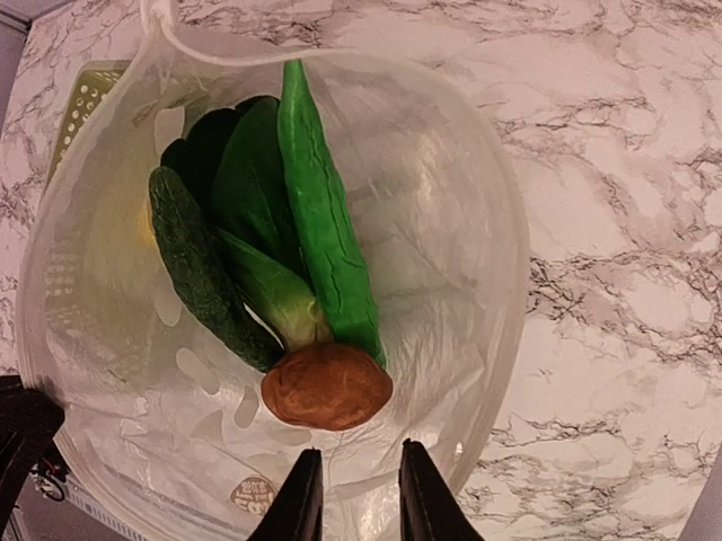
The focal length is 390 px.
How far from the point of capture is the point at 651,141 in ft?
0.895

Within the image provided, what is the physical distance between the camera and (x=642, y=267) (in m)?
0.282

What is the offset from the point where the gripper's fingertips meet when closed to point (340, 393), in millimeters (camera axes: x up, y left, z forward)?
(-23, 8, 128)

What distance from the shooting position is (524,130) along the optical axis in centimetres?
30.1

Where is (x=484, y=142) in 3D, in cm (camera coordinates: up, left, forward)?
(10.7, -11.4, 30.9)

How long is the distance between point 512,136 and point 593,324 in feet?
0.584

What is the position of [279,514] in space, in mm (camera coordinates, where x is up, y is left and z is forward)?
(-48, 14, 65)

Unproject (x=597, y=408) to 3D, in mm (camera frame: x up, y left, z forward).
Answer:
(-130, -227, 294)

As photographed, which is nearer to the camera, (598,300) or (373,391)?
(373,391)

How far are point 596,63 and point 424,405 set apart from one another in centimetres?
35.2

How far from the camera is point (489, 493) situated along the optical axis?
1.044 feet

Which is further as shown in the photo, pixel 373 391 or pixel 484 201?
pixel 484 201

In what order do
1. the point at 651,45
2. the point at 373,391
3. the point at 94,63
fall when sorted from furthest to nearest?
1. the point at 94,63
2. the point at 651,45
3. the point at 373,391

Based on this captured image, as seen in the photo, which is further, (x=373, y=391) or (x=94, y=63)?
(x=94, y=63)

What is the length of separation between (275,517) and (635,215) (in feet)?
1.172

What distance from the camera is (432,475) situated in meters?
0.076

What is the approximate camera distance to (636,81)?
27.2 cm

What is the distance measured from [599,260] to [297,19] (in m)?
0.370

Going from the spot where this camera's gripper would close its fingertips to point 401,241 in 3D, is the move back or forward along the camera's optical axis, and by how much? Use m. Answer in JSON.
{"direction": "forward", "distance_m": 0.226}

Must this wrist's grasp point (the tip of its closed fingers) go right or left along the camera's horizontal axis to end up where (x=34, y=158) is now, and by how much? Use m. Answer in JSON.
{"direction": "left", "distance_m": 0.485}

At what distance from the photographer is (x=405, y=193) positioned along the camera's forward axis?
0.320 meters

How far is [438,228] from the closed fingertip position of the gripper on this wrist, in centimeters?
24.8

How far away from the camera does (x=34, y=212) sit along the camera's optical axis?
44.1 cm

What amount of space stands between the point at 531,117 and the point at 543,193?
0.068 m

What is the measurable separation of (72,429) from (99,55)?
0.530 m

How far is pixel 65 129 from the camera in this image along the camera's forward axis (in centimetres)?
32.6

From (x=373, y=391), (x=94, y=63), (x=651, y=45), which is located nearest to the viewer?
(x=373, y=391)
